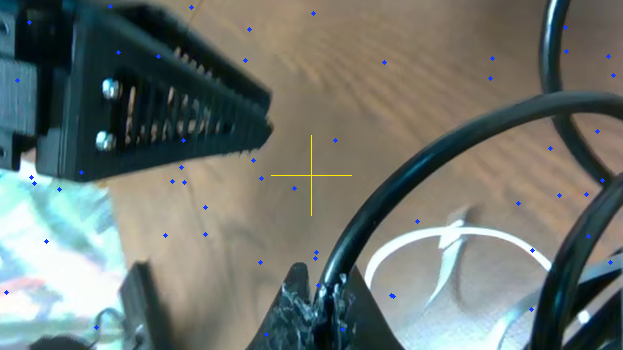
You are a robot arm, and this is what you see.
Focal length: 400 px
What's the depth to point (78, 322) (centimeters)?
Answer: That's 110.3 centimetres.
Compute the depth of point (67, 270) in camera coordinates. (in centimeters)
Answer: The depth is 101.4 centimetres.
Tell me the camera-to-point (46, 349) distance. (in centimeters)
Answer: Point (46, 349) sits about 41.2 centimetres away.
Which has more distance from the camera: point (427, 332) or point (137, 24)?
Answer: Point (427, 332) is deeper.
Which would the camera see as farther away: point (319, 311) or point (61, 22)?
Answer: The more distant is point (61, 22).
